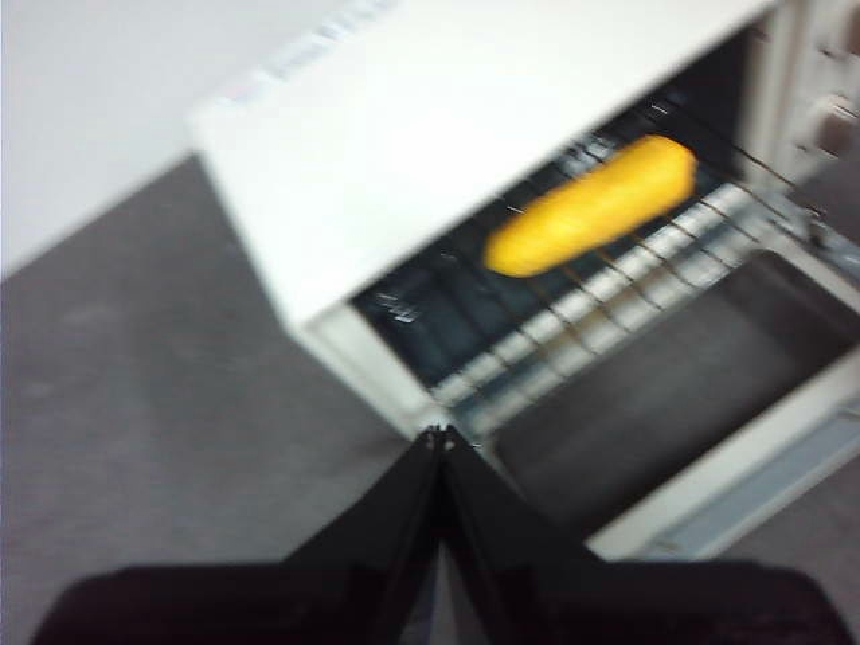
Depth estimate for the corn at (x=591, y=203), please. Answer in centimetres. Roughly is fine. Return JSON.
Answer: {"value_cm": 32}
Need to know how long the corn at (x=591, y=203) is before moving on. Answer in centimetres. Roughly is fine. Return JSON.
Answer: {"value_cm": 13}
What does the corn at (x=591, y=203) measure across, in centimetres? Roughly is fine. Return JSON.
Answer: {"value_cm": 4}
